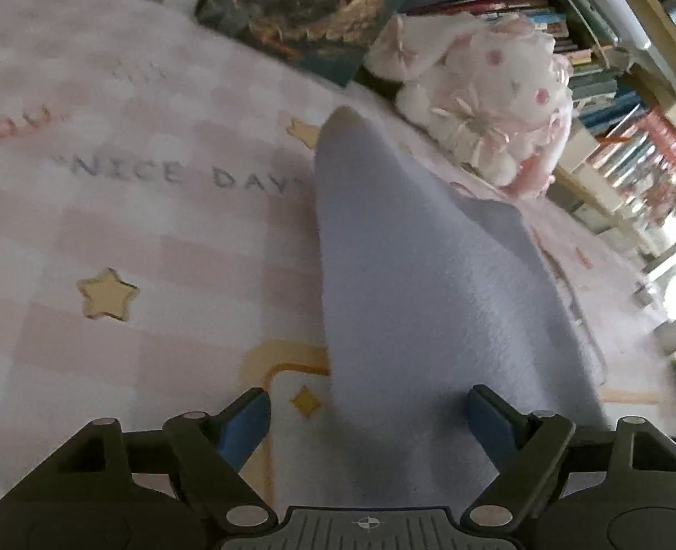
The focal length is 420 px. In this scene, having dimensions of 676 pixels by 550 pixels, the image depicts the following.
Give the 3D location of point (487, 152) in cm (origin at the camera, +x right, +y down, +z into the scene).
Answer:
(15.3, -12.8, 39.8)

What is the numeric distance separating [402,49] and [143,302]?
35.3 centimetres

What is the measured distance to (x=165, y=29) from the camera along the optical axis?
298 mm

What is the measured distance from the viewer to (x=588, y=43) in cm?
43.3

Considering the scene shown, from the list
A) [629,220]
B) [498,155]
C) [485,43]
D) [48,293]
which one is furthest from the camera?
[629,220]

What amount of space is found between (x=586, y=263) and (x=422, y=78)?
0.32 metres

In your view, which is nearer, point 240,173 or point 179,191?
point 179,191

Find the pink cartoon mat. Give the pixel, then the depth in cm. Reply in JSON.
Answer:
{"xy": [90, 221], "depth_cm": 16.6}

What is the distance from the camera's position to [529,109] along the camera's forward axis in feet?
1.18

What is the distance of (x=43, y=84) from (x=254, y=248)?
183 mm

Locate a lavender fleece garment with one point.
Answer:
(425,289)

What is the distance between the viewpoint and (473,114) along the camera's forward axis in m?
0.38

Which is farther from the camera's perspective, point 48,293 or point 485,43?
point 485,43

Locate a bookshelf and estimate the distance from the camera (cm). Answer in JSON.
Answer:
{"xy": [619, 94], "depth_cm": 50.3}

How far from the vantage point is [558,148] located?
0.40 metres

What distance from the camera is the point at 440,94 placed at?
38.3 cm

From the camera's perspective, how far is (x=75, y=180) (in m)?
0.17

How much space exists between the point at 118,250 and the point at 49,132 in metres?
0.09

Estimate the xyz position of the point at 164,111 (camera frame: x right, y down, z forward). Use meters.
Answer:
(-0.112, -0.104, 0.235)

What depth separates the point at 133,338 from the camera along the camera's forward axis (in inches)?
5.84
